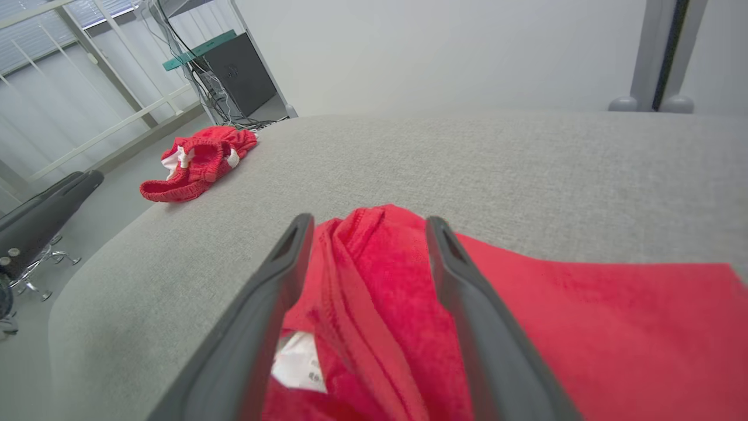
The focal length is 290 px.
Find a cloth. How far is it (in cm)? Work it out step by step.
Pixel: (203, 155)
Edge pixels: (147, 199), (234, 128)
Span in the image = √((234 − 147)² + (199 − 128)²) = 112 px
Physical span ≈ 16.0 cm
Distance from the camera = focal length × physical span / span in the image = 290 × 16.0 / 112 = 41.4 cm
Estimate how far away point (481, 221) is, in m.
0.197
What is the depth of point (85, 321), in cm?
27.9
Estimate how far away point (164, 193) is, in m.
0.372
